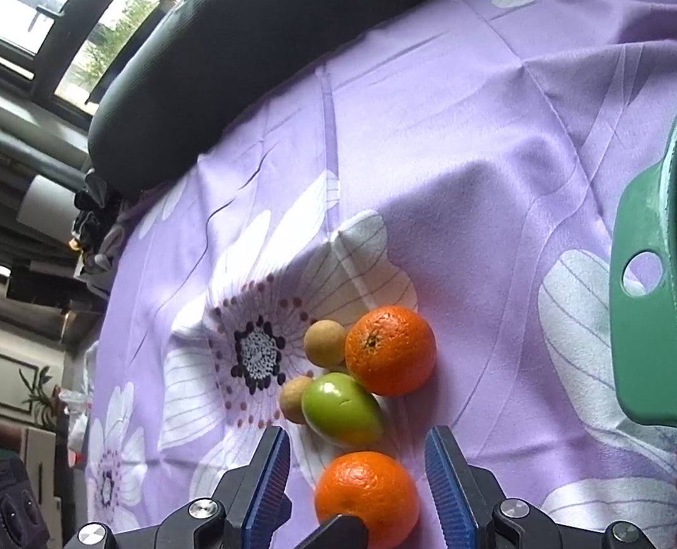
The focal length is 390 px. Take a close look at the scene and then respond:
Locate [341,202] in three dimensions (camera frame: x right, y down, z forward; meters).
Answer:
(0.002, -0.045, 0.241)

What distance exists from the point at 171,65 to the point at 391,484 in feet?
1.99

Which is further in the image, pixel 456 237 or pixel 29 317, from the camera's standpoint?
pixel 29 317

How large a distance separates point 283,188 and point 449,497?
0.923ft

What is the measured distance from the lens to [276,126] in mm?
414

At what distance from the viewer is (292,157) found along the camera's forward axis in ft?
1.14

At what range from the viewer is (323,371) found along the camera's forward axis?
22.7 cm

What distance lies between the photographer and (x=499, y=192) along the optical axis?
0.551 ft

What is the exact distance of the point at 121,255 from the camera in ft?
2.06

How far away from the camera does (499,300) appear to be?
161 mm

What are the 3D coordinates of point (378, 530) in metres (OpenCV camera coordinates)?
(0.015, 0.099, 0.128)

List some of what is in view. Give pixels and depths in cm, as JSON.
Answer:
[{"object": "green bowl", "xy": [648, 344], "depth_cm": 6.5}]

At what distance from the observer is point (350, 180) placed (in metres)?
0.26

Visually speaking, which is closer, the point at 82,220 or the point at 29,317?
the point at 82,220

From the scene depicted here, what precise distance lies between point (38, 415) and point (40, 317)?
583 mm

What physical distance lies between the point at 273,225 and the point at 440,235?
146mm

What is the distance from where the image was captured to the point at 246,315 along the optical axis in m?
0.26

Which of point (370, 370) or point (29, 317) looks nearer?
point (370, 370)
